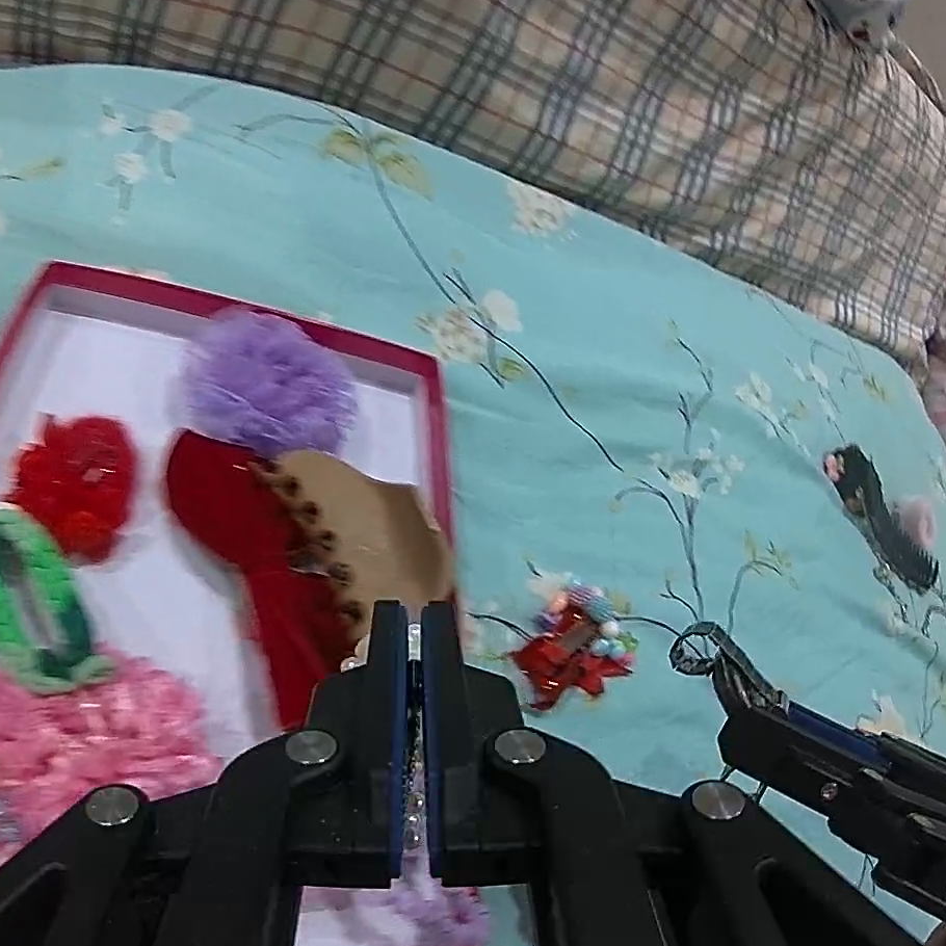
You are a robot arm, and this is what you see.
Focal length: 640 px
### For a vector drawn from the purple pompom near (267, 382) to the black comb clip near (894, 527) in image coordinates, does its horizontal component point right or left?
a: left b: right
b: right

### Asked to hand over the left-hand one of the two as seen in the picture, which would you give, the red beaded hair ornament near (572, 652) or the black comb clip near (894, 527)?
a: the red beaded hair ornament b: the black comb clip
a: the red beaded hair ornament

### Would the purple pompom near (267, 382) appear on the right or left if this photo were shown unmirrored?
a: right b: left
b: left

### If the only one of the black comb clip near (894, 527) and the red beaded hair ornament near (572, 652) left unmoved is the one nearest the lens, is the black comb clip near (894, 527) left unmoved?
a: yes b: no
b: no

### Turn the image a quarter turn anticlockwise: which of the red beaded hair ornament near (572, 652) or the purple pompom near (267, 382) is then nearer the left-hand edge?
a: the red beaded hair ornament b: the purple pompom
b: the purple pompom

